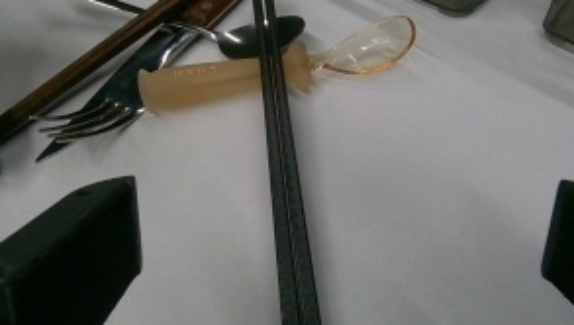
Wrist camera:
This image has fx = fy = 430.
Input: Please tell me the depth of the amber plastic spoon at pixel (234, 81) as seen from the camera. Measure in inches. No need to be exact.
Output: It's 8 in away.
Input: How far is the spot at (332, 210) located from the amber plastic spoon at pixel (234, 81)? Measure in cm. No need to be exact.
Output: 8 cm
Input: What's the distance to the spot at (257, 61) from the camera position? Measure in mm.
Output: That's 199 mm.
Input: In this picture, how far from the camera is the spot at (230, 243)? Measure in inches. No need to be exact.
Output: It's roughly 6 in from the lens.
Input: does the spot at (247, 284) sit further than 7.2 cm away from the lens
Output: yes
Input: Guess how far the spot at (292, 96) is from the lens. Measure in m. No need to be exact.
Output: The camera is 0.20 m from the spot at (292, 96).
